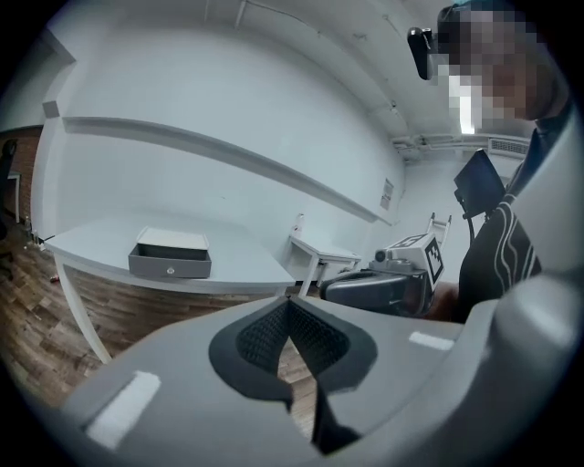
camera-to-pixel (273, 275) distance:
0.56 meters.
pixel (247, 113) depth estimate:
1.05 meters.
distance between pixel (247, 113) and pixel (330, 115):
1.08 meters.
farther one between pixel (370, 216) and pixel (330, 115):
Pixel (370, 216).
pixel (334, 110) depth value:
1.45 meters.
